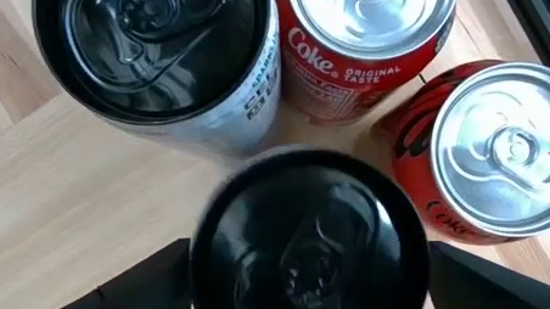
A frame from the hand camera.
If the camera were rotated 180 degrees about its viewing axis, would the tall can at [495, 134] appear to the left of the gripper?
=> yes
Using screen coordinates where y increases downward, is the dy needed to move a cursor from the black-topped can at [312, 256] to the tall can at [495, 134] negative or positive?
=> negative
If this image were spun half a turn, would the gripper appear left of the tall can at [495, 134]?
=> no
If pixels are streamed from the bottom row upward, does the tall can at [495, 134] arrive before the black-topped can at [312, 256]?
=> no
